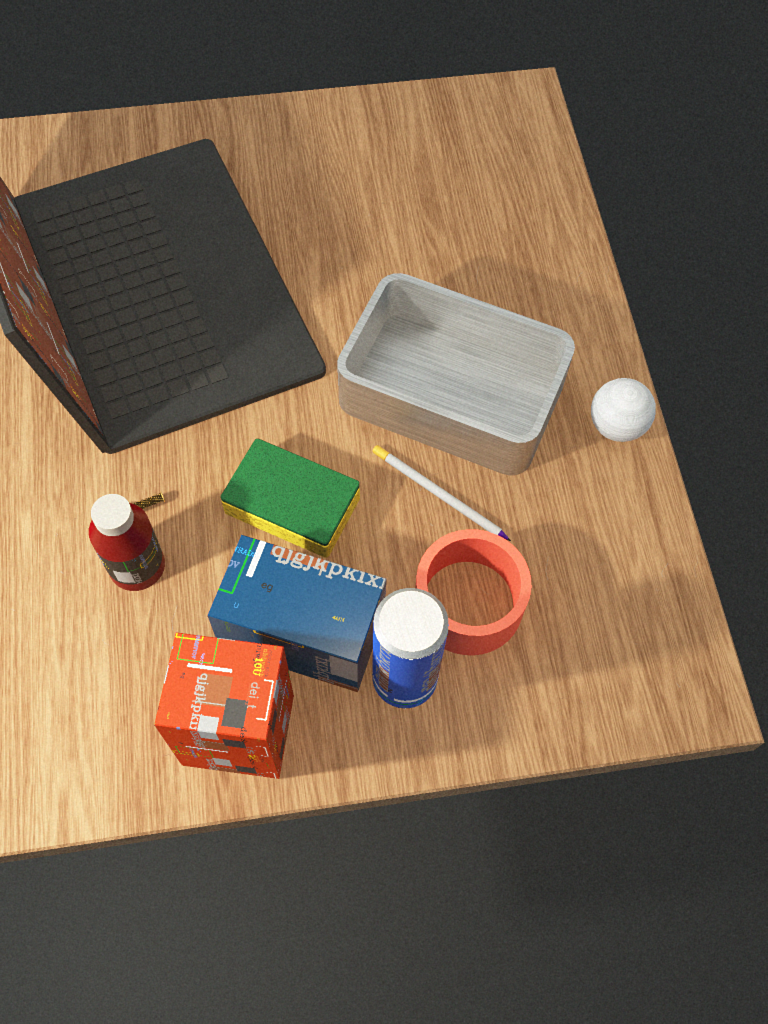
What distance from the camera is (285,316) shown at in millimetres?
1002

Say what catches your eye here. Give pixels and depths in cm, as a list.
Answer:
- box (226, 705): 72.1 cm

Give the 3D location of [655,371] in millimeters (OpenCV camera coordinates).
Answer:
(531, -275, 2062)

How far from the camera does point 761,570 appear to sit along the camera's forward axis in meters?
1.88

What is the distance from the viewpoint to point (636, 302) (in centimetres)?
213.5

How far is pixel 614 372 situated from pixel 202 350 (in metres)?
0.39

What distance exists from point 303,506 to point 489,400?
0.689 feet

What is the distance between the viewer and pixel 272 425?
0.96 m

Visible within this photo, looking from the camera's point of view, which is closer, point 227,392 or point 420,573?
point 420,573

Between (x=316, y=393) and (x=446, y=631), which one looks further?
(x=316, y=393)

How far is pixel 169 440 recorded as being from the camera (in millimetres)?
954

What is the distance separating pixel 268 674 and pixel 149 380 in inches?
14.09

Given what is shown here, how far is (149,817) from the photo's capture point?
0.81 meters

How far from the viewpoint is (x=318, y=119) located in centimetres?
113.2

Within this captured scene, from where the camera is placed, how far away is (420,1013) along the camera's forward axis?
1.55m

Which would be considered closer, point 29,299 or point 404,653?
point 404,653

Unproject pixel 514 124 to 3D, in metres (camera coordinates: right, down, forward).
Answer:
(0.140, -0.417, 1.134)

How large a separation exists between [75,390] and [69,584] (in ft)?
0.54
